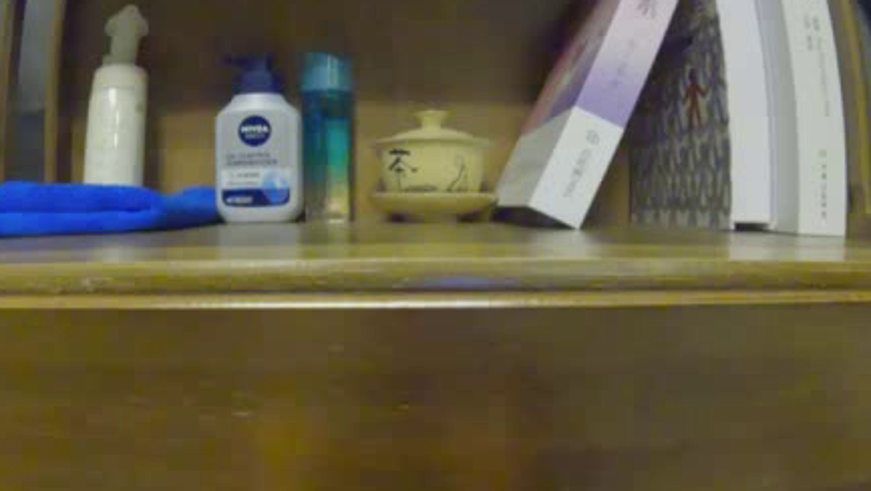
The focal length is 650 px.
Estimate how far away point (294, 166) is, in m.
0.441
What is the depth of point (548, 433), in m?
0.127
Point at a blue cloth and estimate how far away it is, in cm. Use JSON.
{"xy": [15, 196], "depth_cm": 34.4}
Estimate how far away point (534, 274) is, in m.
0.128
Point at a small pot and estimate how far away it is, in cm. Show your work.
Location: (427, 155)
Edge pixels: (379, 150), (485, 150)
Apparent size = 485 - 379 = 106 px
True size ≈ 6.8 cm
Depth = focal length * true size / apparent size = 650 * 6.8 / 106 = 41.7 cm
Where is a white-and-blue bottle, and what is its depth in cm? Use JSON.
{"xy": [256, 119], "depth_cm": 42.5}
